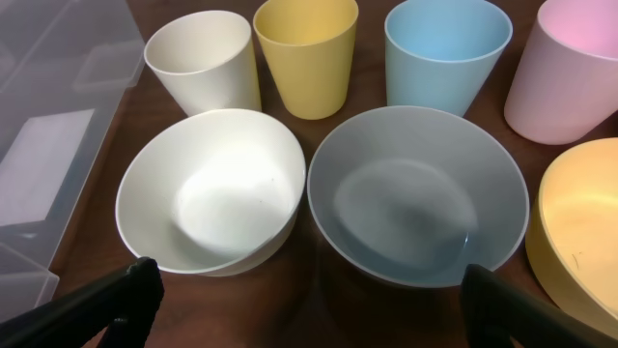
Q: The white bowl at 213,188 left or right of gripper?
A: Left.
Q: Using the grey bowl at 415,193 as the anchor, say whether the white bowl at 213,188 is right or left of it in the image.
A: Left.
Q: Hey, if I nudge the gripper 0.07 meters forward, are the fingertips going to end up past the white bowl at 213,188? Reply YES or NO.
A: NO.
